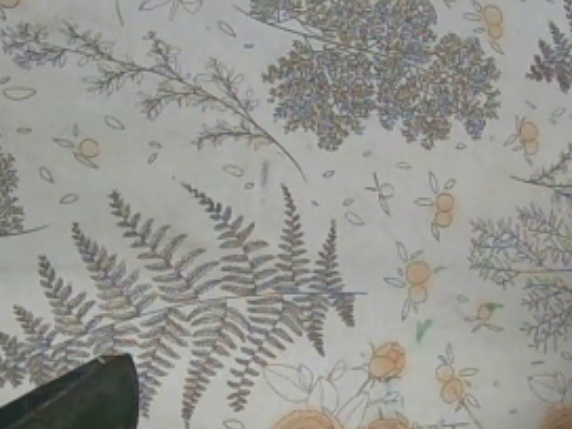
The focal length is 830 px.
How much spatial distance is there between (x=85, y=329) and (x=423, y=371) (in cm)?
15.6

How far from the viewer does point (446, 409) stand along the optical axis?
39.0 cm

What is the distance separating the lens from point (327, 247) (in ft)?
1.22

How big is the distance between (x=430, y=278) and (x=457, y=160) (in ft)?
0.19

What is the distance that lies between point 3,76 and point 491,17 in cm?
22.4

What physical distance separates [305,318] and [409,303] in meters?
0.05

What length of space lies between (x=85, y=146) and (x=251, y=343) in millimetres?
106

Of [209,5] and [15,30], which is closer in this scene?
[15,30]

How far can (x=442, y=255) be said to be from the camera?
1.283 feet

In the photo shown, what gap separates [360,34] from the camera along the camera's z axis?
1.247 feet

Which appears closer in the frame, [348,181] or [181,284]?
[181,284]

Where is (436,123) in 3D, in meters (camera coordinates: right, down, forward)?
(0.072, -0.043, 0.392)

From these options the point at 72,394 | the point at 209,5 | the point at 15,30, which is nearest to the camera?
the point at 72,394

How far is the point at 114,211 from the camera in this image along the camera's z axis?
34.1cm

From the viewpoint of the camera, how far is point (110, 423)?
0.14 meters

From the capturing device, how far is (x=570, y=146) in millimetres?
418

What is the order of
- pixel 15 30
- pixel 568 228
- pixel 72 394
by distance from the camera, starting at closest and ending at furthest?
pixel 72 394 → pixel 15 30 → pixel 568 228

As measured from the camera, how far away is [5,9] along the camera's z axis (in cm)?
33.1

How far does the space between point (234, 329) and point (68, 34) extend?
135 mm

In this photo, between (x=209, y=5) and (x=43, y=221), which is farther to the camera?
(x=209, y=5)

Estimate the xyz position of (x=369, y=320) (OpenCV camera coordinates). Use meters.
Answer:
(0.039, 0.049, 0.377)

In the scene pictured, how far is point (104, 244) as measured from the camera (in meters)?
0.34

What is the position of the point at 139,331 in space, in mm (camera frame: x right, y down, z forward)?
(-59, 48, 343)
